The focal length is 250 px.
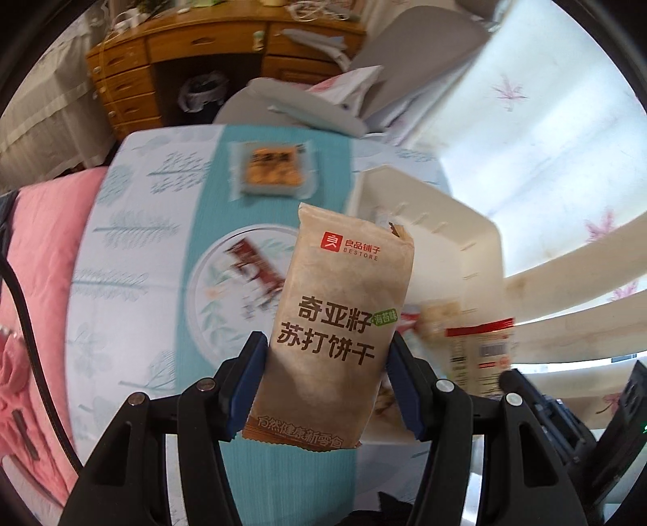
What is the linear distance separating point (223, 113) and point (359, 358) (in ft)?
2.73

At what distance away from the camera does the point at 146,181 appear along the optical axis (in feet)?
1.01

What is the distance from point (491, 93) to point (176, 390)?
63.3 cm

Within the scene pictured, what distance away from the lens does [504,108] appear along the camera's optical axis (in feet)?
0.83

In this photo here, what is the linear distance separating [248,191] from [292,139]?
14.5cm

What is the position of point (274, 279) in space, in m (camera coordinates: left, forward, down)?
(0.059, 0.309, 0.006)

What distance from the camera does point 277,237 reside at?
329mm

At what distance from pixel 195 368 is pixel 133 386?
0.10 m

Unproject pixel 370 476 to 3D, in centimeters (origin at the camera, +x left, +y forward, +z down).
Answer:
(-6.7, 25.8, 28.1)

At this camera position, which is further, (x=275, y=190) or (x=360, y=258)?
(x=275, y=190)

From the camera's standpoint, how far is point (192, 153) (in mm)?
338

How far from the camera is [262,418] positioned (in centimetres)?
10.4

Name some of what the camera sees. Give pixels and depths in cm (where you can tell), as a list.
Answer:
- orange label (273, 172): 31.2 cm
- red-and-white packet (479, 348)

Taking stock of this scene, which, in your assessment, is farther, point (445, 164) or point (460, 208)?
point (445, 164)

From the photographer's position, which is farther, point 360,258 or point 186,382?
point 186,382

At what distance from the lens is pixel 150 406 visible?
6.3 centimetres

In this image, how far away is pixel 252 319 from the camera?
0.29 metres

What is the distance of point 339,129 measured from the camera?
1.312ft
